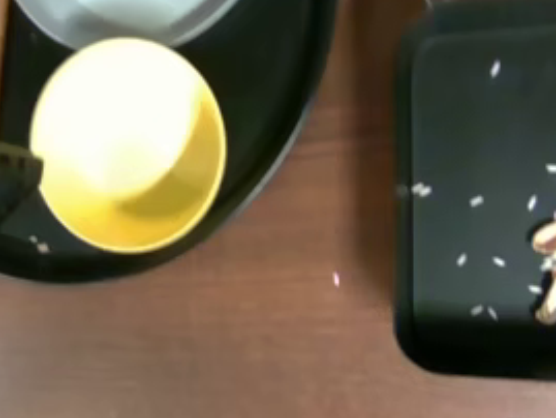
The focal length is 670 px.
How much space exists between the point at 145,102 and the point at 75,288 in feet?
0.446

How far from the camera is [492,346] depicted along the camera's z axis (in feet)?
1.302

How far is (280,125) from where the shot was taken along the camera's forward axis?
15.81 inches

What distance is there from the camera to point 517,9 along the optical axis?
37.2 centimetres

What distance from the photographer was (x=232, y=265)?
0.421 m

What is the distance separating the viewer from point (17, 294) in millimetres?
450

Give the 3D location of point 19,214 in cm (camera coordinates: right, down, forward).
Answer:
(-17.7, 0.4, 44.1)

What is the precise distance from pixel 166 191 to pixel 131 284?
0.069m

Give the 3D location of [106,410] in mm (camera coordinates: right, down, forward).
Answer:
(-116, 137, 444)

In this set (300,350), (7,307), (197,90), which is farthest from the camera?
(7,307)

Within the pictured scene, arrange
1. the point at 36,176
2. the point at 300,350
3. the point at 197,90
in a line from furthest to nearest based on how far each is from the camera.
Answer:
the point at 300,350, the point at 197,90, the point at 36,176

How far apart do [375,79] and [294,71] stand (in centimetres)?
4.6

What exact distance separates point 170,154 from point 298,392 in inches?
6.55

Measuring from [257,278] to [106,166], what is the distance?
118 mm

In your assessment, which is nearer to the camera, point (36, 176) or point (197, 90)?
point (36, 176)

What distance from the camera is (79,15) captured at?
42.0 cm

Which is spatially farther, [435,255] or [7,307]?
[7,307]

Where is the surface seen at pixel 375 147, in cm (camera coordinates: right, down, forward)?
(5.4, -3.5, 40.0)

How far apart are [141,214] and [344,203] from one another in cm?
12.3

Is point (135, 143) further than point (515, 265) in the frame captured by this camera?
Yes

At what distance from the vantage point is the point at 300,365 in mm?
417

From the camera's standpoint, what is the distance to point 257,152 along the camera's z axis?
407 millimetres

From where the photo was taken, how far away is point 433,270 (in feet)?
1.308
